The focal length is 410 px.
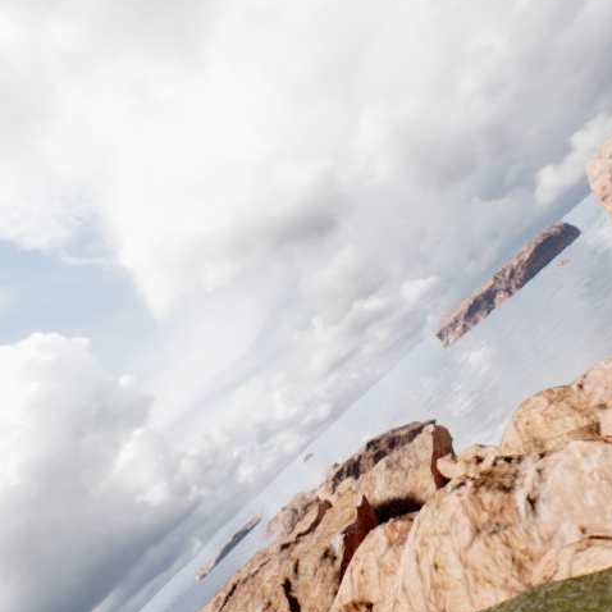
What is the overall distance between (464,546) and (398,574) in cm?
740

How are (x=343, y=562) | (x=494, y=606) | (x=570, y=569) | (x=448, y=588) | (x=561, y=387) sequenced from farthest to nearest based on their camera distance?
(x=343, y=562), (x=561, y=387), (x=448, y=588), (x=494, y=606), (x=570, y=569)

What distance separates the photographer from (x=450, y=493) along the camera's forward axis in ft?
89.3

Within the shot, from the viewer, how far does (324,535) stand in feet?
213

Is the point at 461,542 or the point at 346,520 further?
the point at 346,520

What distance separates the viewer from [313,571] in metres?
52.9

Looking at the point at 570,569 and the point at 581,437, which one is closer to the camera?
the point at 570,569

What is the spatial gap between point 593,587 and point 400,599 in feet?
50.0

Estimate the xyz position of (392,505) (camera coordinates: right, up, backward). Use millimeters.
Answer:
(16742, -38102, -74559)

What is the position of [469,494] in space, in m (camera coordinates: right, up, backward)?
(10.79, -12.45, -25.32)

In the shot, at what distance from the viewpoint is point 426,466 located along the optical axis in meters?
71.8

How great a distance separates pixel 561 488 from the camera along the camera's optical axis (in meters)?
21.8

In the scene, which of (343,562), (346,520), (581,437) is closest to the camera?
(581,437)

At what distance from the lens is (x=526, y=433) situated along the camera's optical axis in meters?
45.4

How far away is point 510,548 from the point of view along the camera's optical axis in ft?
72.2

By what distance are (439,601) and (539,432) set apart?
2794cm

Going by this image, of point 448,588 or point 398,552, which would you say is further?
point 398,552

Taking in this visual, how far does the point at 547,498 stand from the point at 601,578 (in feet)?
19.7

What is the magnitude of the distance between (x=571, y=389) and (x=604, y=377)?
374 cm

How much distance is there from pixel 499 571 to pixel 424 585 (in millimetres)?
5429

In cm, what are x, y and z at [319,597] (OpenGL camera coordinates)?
(186, -3596, -4826)

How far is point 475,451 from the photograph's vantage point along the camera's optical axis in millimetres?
66269

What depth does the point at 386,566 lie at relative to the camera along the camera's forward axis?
35.6m
